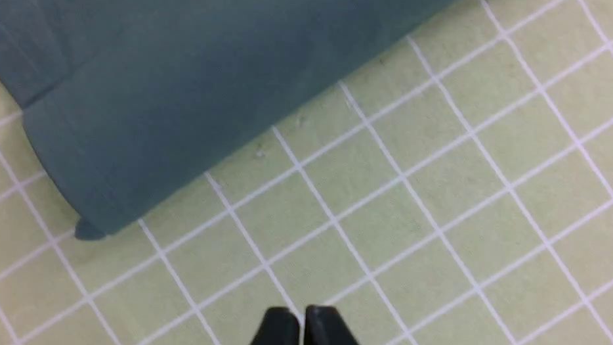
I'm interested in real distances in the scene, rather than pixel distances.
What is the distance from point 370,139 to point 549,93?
10.7 cm

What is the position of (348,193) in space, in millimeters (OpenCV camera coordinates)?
(25, 12, 345)

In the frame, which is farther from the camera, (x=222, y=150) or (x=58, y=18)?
(x=58, y=18)

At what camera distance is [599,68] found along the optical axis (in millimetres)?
357

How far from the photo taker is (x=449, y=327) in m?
0.337

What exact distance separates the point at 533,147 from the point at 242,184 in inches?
6.71

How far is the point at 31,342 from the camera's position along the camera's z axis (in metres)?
0.331

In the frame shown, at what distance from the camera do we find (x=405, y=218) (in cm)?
34.4

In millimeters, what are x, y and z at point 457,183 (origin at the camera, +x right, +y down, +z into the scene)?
(88, 6, 347)

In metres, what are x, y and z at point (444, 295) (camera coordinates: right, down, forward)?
(0.079, 0.070, 0.340)

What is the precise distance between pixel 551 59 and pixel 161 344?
280mm

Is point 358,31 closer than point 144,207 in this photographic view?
Yes

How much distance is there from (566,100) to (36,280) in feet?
1.065

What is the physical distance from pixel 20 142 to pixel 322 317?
297 mm

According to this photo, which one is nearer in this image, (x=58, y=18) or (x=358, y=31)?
(x=358, y=31)

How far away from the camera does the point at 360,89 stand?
35.2 centimetres

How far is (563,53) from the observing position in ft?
1.172

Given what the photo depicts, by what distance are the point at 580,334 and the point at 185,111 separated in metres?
0.252

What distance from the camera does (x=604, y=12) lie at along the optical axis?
14.18 inches

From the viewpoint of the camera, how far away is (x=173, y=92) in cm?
29.9

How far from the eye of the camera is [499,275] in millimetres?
342
